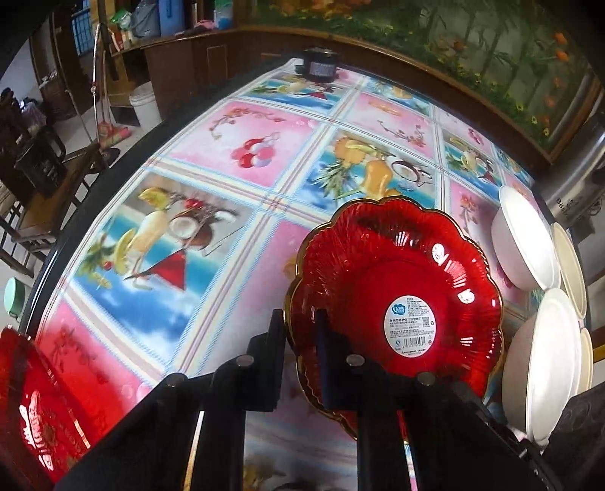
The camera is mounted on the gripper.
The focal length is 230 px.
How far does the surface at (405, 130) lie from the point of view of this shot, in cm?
25.8cm

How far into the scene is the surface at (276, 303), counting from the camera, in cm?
14.2cm

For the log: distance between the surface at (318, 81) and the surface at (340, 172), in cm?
23.1cm

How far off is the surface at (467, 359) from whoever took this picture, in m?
0.115m

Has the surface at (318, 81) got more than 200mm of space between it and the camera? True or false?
true

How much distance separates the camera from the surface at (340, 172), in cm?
20.0cm

